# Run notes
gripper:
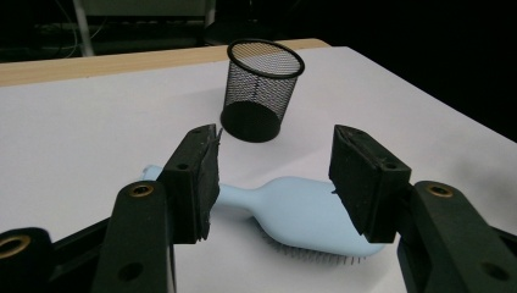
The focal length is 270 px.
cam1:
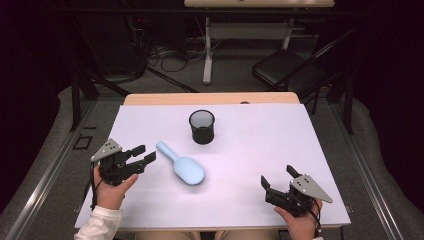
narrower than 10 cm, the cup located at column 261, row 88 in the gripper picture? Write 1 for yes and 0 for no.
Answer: 1
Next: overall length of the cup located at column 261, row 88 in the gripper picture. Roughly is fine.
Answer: 13 cm
